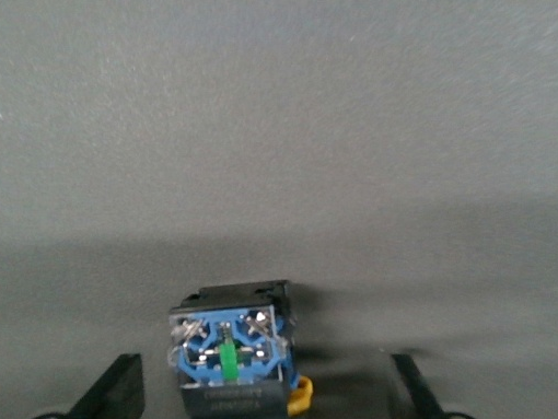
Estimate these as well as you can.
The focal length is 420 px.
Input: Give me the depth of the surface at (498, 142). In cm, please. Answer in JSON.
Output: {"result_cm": 13.5}
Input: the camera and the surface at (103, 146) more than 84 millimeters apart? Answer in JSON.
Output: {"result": true}
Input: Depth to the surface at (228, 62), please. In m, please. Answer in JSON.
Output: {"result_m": 0.145}
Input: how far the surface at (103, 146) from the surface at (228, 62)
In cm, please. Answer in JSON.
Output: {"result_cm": 5.5}
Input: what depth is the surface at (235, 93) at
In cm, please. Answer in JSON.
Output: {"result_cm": 14.6}
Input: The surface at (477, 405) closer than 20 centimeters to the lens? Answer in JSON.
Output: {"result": true}
